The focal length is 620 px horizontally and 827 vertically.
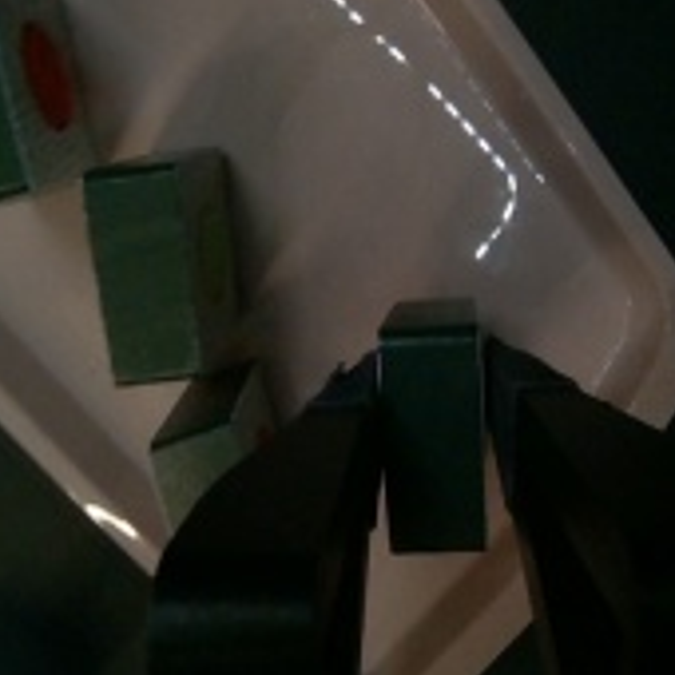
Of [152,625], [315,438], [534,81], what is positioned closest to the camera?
[152,625]

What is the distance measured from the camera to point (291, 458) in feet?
0.321

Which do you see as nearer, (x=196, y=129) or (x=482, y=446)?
(x=482, y=446)

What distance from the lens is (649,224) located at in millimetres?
156

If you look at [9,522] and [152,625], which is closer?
[152,625]

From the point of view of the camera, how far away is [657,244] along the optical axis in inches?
6.19

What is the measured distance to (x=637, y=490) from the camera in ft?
0.260

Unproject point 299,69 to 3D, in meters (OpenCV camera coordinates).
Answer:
(-0.010, -0.052, 0.162)

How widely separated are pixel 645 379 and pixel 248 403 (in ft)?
0.353

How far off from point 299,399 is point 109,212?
67mm

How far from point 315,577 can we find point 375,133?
11.0 centimetres

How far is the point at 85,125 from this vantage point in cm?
16.3

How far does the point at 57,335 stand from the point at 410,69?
0.110 metres

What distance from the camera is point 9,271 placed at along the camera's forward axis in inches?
6.89

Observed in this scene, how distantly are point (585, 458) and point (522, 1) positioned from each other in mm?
106

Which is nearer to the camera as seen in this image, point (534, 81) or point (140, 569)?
point (534, 81)

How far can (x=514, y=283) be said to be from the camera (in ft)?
0.556

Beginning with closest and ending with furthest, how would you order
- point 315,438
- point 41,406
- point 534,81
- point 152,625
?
point 152,625 → point 315,438 → point 534,81 → point 41,406

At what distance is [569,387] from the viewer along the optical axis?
4.39 inches

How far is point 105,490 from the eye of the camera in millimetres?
179

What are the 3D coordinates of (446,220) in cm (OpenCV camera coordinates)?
(3.0, -2.4, 16.7)

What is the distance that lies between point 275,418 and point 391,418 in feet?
0.218

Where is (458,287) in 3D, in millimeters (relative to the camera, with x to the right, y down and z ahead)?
(34, -10, 170)
